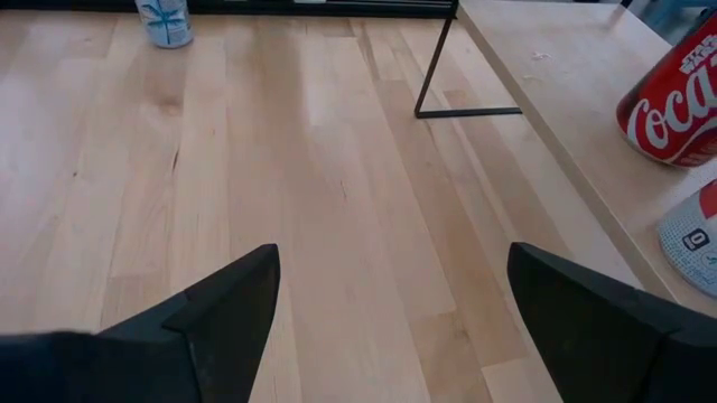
Question: Which gripper side, left or right, should face the red Coca-Cola can at (668, 106) for a sideways push, as the camera sees it?
Answer: Right.

Question: Cutting a taut straight cable from the camera to each object, which object, the thin black leg at (484, 111) or the red Coca-Cola can at (668, 106), gets the shorter cable?
Answer: The red Coca-Cola can.

Question: If the arm picks up objects in order from the right of the image to the left, which does it grab first, the red Coca-Cola can at (668, 106) or the thin black leg at (484, 111)?
Answer: The red Coca-Cola can.

